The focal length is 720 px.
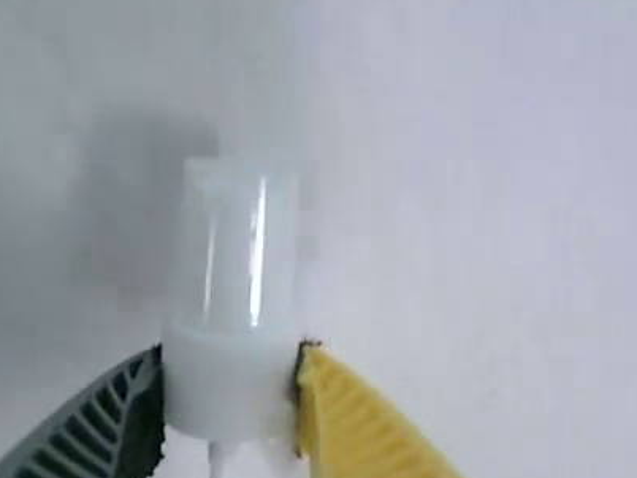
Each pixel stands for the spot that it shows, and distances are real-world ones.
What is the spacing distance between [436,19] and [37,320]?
8.6cm

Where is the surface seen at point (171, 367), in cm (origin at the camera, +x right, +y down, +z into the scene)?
(-2.4, 2.2, 11.7)

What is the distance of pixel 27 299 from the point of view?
0.412ft

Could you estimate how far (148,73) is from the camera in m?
0.114

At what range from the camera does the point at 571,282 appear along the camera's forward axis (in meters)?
0.135

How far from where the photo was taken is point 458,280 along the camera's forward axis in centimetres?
13.3

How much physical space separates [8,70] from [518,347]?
0.103 metres

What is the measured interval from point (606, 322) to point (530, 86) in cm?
4.7

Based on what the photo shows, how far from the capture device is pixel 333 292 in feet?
0.433

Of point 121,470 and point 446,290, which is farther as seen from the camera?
point 446,290

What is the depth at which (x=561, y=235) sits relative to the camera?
0.132m

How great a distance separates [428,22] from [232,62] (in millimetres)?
31

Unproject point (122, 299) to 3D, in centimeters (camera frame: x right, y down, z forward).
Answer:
(-3.6, 1.1, 12.8)

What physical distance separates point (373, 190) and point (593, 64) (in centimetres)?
3.9

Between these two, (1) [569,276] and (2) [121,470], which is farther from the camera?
(1) [569,276]

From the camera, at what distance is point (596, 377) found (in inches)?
5.64

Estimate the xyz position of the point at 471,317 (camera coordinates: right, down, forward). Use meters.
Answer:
(0.028, 0.014, 0.136)

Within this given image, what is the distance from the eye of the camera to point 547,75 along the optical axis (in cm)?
12.1

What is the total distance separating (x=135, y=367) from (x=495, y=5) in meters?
0.081

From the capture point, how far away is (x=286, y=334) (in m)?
0.119
